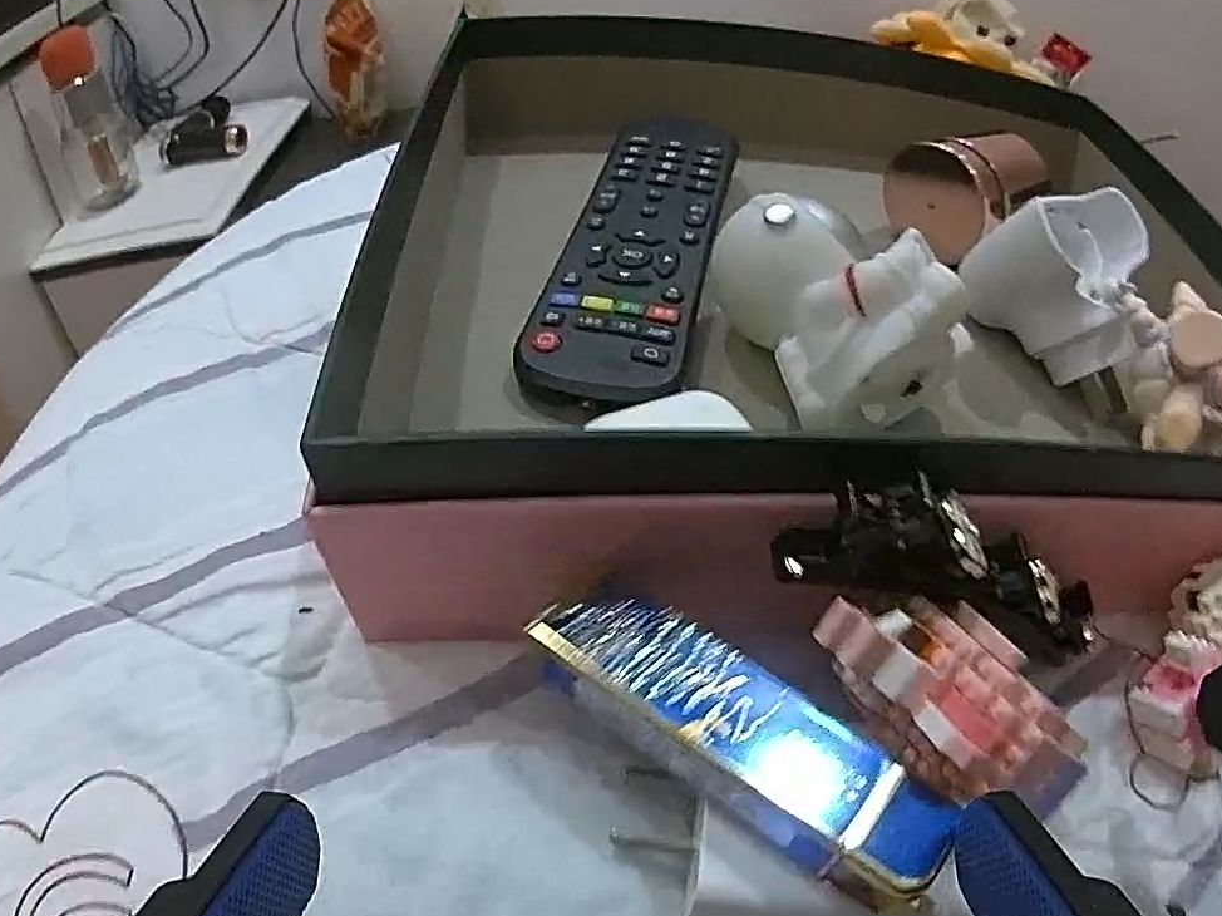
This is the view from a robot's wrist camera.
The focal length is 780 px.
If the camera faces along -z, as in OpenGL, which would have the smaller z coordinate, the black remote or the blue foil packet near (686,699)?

the black remote

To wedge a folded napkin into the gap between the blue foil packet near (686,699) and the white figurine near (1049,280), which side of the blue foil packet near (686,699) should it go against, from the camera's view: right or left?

right

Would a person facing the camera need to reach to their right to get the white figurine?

no

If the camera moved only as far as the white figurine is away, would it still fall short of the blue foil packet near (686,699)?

no

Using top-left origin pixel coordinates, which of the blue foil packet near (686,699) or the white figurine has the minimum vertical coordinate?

the white figurine

